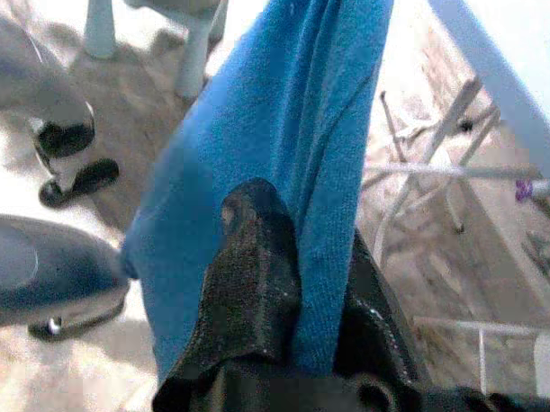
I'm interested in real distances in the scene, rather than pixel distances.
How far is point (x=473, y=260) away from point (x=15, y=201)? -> It's about 1.346 meters.
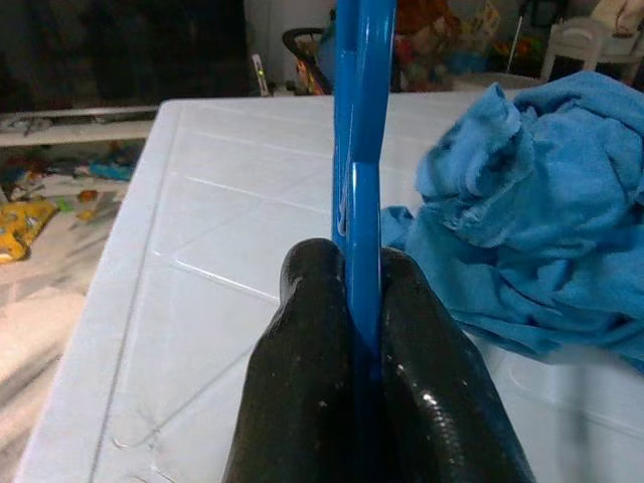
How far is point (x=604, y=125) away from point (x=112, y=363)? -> It's about 0.312 meters.
